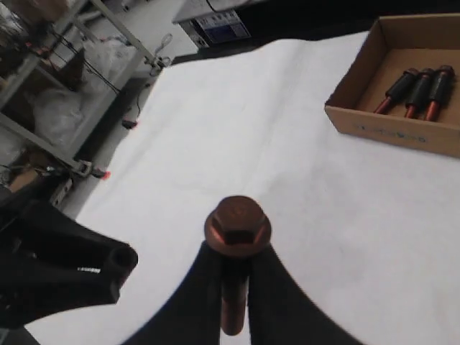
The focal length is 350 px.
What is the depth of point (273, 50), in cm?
63.8
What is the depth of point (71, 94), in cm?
256.8
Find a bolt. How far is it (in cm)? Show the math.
Pixel: (238, 218)
Endpoints: (212, 220), (264, 220)
Size in the image = 264 - 212 = 52 px
Real size ≈ 1.5 cm
Depth = focal length * real size / size in the image = 350 * 1.5 / 52 = 10.1 cm
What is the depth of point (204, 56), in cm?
83.6
